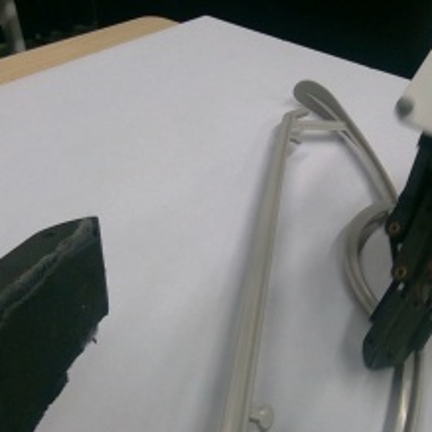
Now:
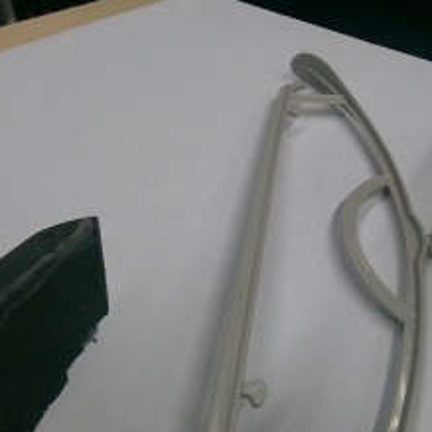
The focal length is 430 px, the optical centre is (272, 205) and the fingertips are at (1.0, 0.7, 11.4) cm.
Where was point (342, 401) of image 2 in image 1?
[345, 426]
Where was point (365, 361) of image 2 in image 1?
[368, 387]
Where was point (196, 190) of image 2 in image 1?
[201, 215]
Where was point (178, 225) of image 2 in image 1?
[183, 250]
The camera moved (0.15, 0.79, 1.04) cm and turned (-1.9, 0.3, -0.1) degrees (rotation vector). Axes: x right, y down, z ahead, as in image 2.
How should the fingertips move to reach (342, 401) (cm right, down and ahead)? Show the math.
Match in image 1: (345, 426)
Lens distortion: small
Corrected for the turn = (345, 426) rotated by (1.9, -0.3, 0.1) degrees = (341, 408)
Disparity in y = 408 − 401 = 7 px, too small to triangulate
Depth ≈ 19.1 cm
Right of the camera = (x − centre x) × depth ÷ focal length = (342 − 272) × 19.1 ÷ 430 = 3.1 cm
Down from the camera = (y − centre y) × depth ÷ focal length = (401 − 205) × 19.1 ÷ 430 = 8.7 cm
From the fingertips = (right, down, depth) − fingertips = (3.1, 8.7, 19.1) − (1.0, 0.7, 11.4) = (2.1, 8.0, 7.7) cm
Is that point where the fingertips would close? no
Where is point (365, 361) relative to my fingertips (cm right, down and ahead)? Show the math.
Match in image 1: (368, 387)
Lens distortion: small
Corrected for the turn = (368, 387) rotated by (1.9, -0.3, 0.1) degrees = (364, 370)
Disparity in y = 370 − 361 = 9 px, too small to triangulate
Depth ≈ 20.6 cm
Right of the camera = (x − centre x) × depth ÷ focal length = (365 − 272) × 20.6 ÷ 430 = 4.5 cm
Down from the camera = (y − centre y) × depth ÷ focal length = (361 − 205) × 20.6 ÷ 430 = 7.5 cm
From the fingertips = (right, down, depth) − fingertips = (4.5, 7.5, 20.6) − (1.0, 0.7, 11.4) = (3.5, 6.8, 9.2) cm
Is that point where the fingertips would close? no
